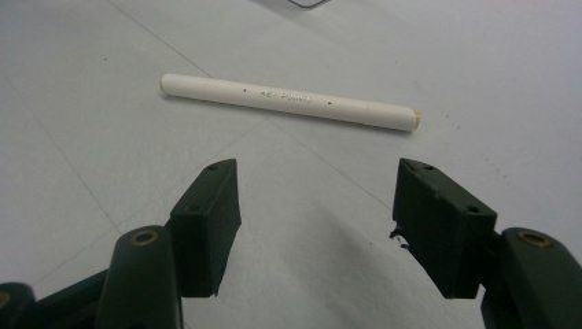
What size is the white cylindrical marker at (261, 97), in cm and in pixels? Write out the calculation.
Physical span ≈ 14.5 cm
Edge pixels: (160, 83), (418, 120)
Span in pixels = √((418 − 160)² + (120 − 83)²) = 261 px
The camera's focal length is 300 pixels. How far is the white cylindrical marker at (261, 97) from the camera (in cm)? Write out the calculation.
Distance from the camera = focal length × physical span ÷ span in pixels = 300 × 14.5 ÷ 261 = 16.7 cm
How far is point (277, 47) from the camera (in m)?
0.210
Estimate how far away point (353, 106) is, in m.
0.160
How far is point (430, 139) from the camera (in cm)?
16.2
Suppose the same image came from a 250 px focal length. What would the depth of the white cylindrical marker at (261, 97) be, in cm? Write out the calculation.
Distance from the camera = focal length × physical span ÷ span in pixels = 250 × 14.5 ÷ 261 = 13.9 cm
